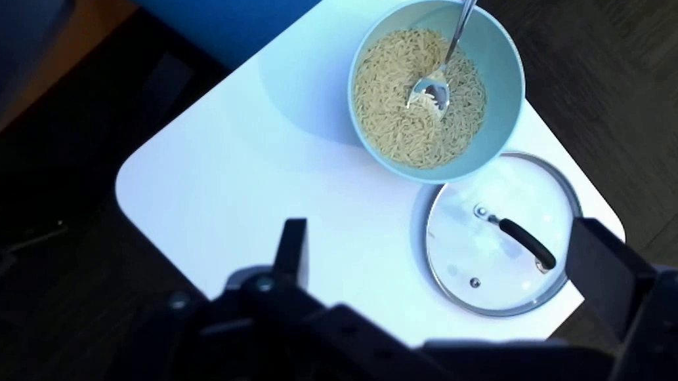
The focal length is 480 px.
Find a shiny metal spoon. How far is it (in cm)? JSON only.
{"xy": [430, 86], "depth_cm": 42.9}
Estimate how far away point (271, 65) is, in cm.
44.0
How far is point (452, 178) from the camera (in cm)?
39.6
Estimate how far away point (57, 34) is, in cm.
30.8
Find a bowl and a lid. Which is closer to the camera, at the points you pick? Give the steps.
Bowl: at (428, 13), depth: about 40.2 cm
Lid: at (491, 275), depth: about 47.5 cm
Comparison: 40.2 < 47.5
Closer: bowl
